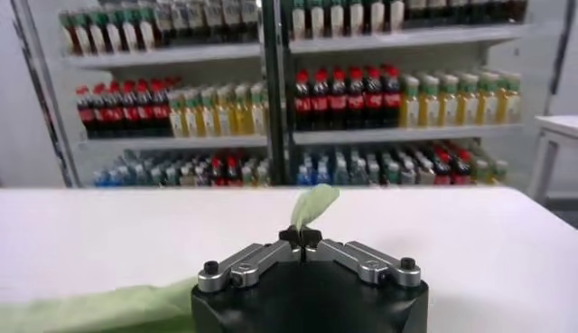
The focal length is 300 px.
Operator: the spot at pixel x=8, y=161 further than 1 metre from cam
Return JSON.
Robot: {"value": true}
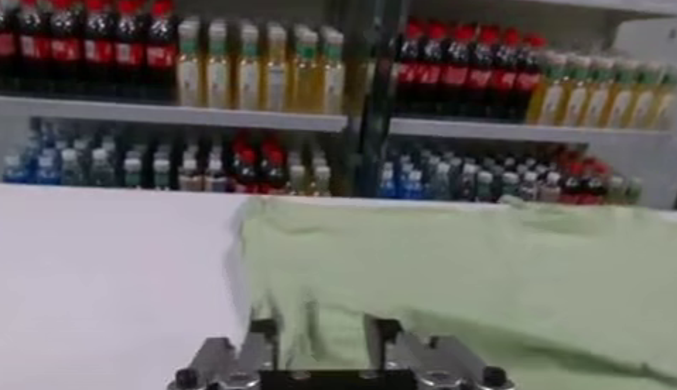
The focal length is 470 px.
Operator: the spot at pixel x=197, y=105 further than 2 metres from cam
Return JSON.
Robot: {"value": false}
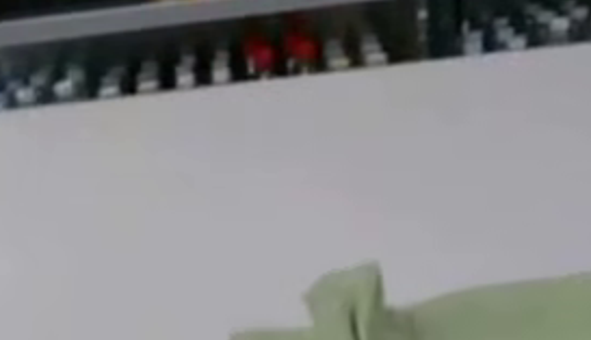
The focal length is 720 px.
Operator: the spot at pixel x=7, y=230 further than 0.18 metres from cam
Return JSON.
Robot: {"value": true}
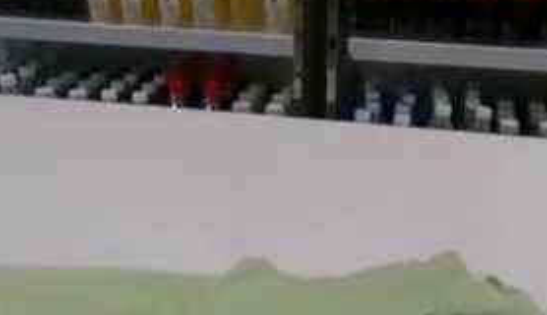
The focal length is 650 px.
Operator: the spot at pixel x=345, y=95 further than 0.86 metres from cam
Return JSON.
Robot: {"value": true}
